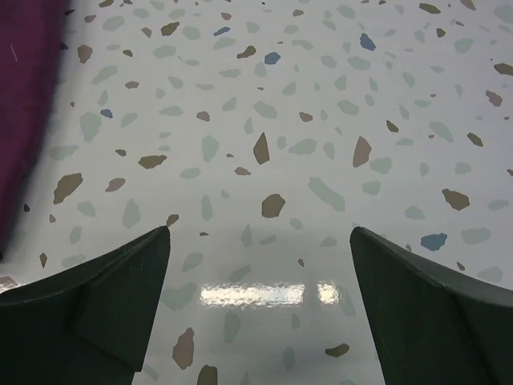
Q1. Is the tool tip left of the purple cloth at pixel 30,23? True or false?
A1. False

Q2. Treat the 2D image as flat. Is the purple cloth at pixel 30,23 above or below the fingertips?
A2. Above

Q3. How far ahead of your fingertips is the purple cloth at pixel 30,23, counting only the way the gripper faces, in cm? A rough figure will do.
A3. 17 cm

